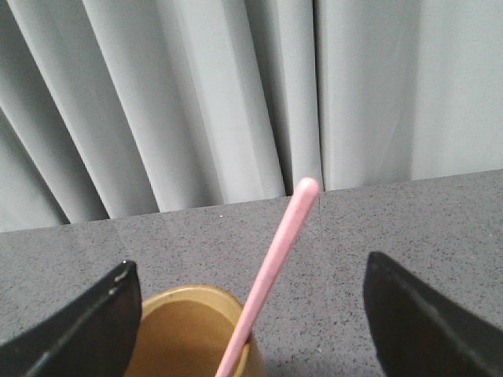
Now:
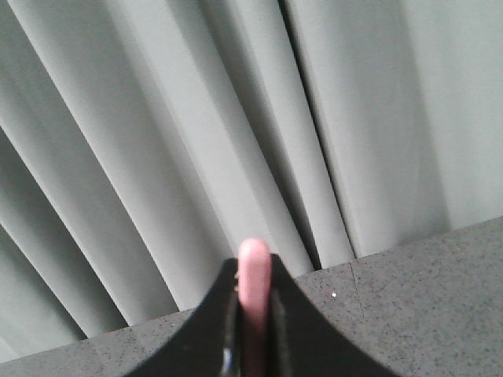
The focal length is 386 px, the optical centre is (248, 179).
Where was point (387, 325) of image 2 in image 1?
[340, 245]
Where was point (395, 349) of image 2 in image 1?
[343, 263]
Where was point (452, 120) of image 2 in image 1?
[436, 82]
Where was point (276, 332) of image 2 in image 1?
on the gripper
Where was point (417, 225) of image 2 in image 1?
[383, 172]
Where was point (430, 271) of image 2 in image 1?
[384, 209]
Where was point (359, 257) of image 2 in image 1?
[327, 190]
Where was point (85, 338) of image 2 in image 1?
[68, 222]
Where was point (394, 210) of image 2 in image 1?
[366, 154]
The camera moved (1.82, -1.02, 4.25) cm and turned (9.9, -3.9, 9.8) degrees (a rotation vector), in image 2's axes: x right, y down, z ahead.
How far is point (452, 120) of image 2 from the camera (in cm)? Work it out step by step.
In image 1: (436, 82)
Lens distortion: small
With the camera's turn undone = (436, 82) rotated by (-9.9, 3.9, -9.8) degrees = (448, 116)
Shift in x = 448 - 452 = -4 px, too small to triangulate
Depth ≈ 43.1 cm
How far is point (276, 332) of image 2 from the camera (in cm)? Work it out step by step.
In image 1: it moves with the camera, so can't triangulate
Depth ≈ 7.4 cm
